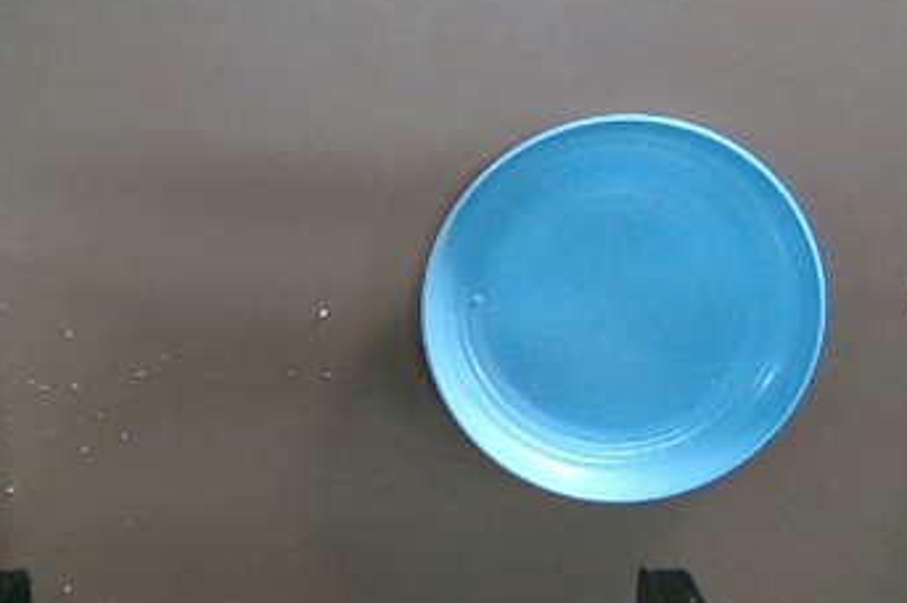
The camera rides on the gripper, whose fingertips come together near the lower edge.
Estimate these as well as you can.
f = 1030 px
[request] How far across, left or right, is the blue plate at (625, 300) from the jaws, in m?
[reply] 0.123 m to the right
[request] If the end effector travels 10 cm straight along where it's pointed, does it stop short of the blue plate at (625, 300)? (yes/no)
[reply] Yes
